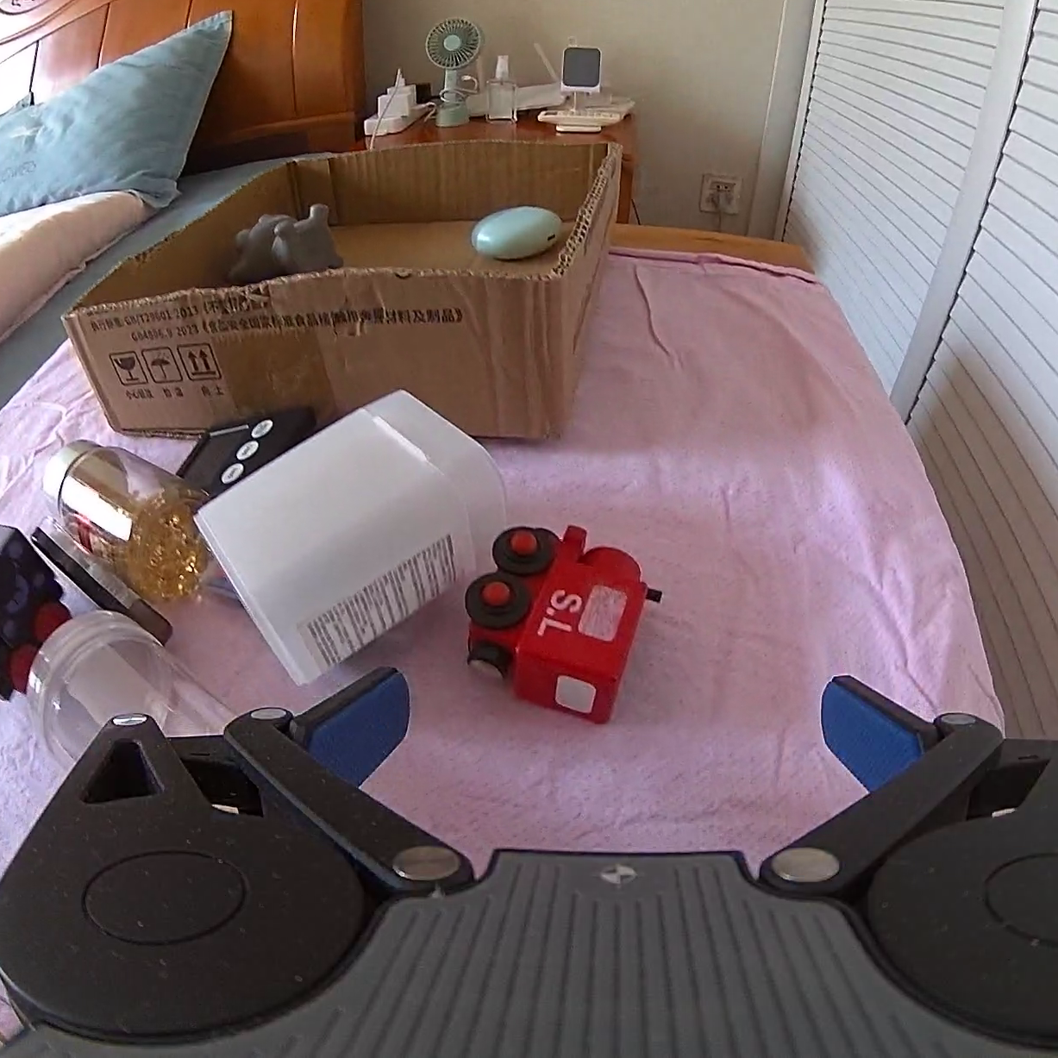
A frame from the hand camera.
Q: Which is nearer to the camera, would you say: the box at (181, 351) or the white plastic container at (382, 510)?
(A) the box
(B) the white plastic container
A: B
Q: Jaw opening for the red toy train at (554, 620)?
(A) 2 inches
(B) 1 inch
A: A
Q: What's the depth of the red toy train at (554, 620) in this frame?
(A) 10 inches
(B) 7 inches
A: B
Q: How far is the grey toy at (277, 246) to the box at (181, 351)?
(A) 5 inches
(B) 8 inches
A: A
